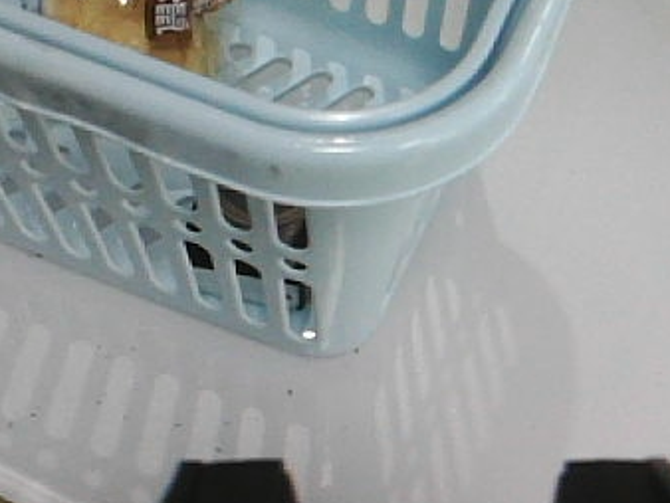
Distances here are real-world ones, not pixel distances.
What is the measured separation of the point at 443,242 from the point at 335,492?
0.412ft

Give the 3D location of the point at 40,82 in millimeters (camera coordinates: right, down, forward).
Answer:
(-72, -41, 247)

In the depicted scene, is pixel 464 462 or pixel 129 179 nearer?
pixel 129 179

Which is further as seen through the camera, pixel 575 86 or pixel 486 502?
pixel 575 86

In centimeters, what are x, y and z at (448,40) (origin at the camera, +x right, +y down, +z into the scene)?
(5.3, -9.9, 45.7)

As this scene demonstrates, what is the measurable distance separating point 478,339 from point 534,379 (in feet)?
0.095

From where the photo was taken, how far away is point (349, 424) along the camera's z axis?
39.4 centimetres

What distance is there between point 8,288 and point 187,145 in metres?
0.210

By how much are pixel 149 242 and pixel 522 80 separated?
0.590 feet

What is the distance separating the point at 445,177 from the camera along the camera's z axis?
24.9cm

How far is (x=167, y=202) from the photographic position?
32.1cm

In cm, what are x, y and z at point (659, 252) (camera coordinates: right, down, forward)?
(14.9, 0.0, 44.2)

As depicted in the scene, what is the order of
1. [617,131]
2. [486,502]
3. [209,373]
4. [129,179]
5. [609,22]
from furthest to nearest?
[609,22] → [617,131] → [209,373] → [486,502] → [129,179]

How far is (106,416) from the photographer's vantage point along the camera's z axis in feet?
1.295

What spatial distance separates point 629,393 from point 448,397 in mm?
77

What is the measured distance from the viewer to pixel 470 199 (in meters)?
0.454

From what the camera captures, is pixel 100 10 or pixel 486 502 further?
pixel 100 10

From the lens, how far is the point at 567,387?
0.405 meters

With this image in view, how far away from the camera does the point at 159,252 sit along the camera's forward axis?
384mm

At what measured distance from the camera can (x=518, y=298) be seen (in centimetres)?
42.7

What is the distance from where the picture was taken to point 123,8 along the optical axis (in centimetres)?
42.7

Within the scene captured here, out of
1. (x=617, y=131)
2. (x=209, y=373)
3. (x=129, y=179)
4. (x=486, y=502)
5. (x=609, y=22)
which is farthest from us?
(x=609, y=22)

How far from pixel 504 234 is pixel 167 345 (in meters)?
0.158
